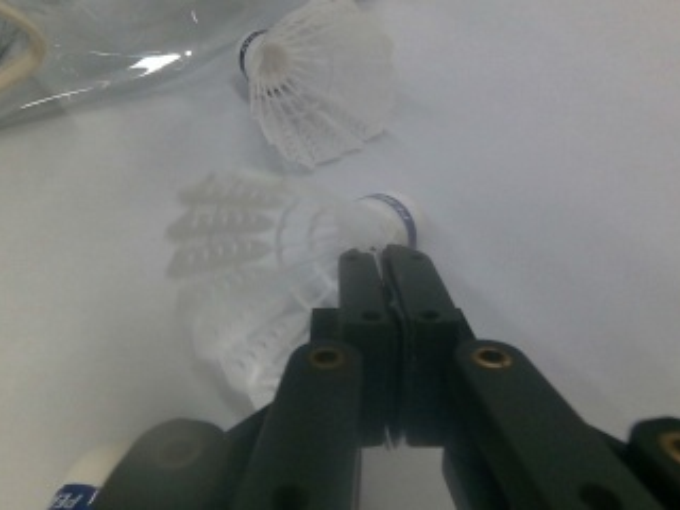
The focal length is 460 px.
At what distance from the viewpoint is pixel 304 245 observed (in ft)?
0.533

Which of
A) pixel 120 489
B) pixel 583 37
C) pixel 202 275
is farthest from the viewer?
pixel 583 37

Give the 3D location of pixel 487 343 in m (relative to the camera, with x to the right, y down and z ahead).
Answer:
(0.024, 0.014, 0.073)

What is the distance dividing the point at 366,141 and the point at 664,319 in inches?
5.07

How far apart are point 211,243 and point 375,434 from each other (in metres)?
0.109

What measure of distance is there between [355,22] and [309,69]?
2.9 cm

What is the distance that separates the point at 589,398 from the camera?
0.133m

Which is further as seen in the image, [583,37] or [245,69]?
[583,37]

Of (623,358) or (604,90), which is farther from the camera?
(604,90)

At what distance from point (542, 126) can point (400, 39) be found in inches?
3.75

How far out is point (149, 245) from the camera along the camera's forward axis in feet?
0.561

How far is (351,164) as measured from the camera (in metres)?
0.194

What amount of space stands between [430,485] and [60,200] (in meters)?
0.172

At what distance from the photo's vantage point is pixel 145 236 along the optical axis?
0.173 m

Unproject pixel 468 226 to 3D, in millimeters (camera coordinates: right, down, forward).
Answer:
(48, -11, 173)

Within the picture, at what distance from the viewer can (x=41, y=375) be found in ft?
0.467

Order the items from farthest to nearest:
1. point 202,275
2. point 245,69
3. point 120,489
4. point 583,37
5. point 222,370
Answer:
1. point 583,37
2. point 245,69
3. point 202,275
4. point 222,370
5. point 120,489

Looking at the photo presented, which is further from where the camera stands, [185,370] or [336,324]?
[185,370]

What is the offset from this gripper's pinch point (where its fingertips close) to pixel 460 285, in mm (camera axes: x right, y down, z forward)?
(32, 4, 45)

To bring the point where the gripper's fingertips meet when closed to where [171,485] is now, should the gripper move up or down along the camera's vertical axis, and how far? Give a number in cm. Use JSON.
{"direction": "down", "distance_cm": 1.9}

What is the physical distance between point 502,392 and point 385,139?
0.158 m

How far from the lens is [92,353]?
5.75 inches

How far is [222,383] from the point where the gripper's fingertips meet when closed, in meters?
0.057

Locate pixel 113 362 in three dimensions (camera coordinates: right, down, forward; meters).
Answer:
(-0.071, 0.034, 0.144)

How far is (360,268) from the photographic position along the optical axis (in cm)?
10.1

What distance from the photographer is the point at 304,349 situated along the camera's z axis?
0.073 metres

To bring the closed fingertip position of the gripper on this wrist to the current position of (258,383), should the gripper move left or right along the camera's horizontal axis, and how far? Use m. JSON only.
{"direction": "left", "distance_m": 0.031}
